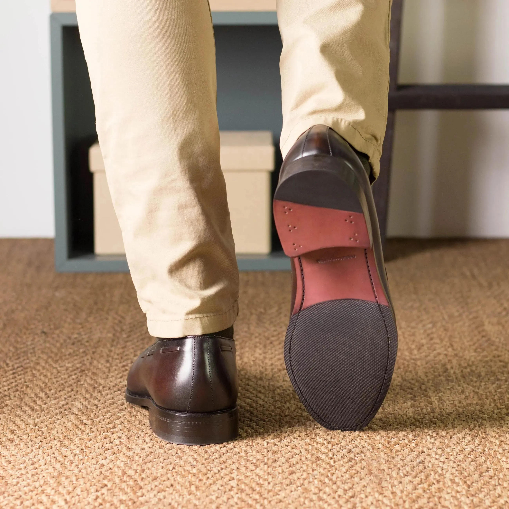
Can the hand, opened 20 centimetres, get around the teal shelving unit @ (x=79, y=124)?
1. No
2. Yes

1

